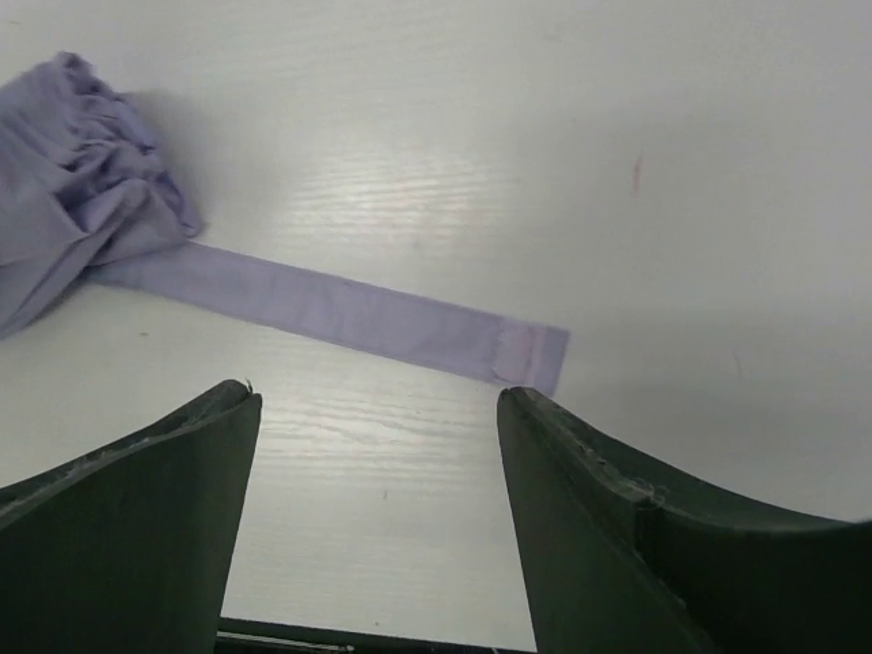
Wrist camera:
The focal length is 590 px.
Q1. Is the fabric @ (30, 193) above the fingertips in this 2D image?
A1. Yes.

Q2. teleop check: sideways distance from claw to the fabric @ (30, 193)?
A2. From here, 13.5 centimetres left.

